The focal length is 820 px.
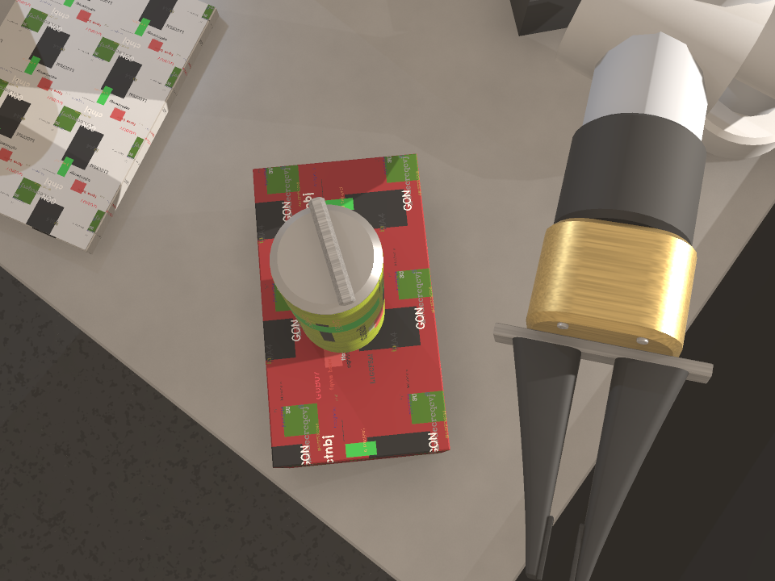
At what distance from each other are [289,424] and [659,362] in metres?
0.228

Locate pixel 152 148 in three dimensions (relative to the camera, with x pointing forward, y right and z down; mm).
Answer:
(627, -179, -108)

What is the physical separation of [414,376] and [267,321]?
9.7cm

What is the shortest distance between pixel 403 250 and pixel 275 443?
0.142 metres

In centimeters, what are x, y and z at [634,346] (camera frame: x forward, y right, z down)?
(36.3, 11.0, 2.5)

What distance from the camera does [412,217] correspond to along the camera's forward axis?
52.3 centimetres

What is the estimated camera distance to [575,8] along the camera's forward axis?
2.034ft

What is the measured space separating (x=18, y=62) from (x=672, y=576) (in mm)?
636

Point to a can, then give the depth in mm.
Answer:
(316, 285), 376 mm

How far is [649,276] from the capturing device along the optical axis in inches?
13.93

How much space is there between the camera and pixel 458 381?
588 millimetres

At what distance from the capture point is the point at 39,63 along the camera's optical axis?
629 millimetres

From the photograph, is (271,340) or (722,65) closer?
(722,65)

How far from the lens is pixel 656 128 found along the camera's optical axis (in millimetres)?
374

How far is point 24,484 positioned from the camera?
1.310 m

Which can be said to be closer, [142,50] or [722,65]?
[722,65]

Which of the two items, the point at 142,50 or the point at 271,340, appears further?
the point at 142,50

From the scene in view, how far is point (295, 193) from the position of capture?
1.728ft
